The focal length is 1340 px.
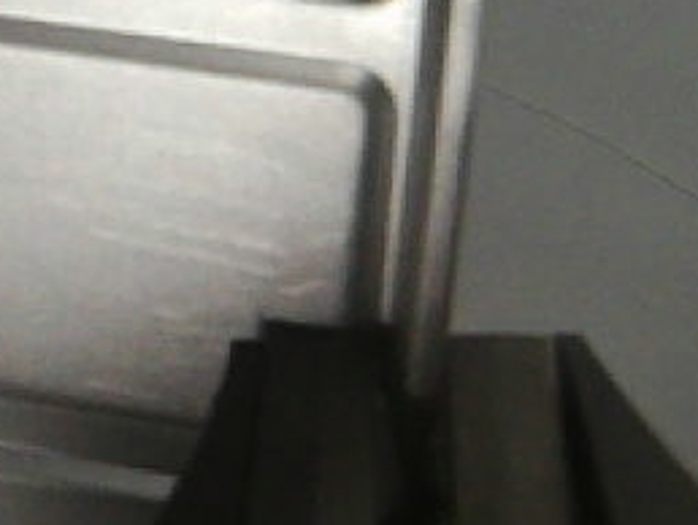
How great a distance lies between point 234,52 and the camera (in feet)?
0.37

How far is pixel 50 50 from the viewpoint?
0.11 meters

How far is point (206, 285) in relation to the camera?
0.396ft

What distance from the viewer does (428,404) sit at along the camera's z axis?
114mm

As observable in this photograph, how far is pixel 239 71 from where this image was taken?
0.366 feet

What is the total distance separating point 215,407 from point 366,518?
1.8 centimetres

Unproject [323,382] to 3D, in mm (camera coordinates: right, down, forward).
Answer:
(-2, 9, 109)

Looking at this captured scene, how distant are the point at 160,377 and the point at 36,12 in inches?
1.37

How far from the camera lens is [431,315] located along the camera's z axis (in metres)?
0.12

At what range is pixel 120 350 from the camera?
0.12m

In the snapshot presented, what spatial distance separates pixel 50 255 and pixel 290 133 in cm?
2.4

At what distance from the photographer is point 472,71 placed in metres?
0.12

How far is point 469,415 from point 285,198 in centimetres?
2.6

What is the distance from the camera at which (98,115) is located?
0.12m

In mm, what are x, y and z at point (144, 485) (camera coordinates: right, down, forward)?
(-19, 20, 130)

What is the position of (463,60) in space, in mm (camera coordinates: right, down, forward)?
(10, -17, 115)
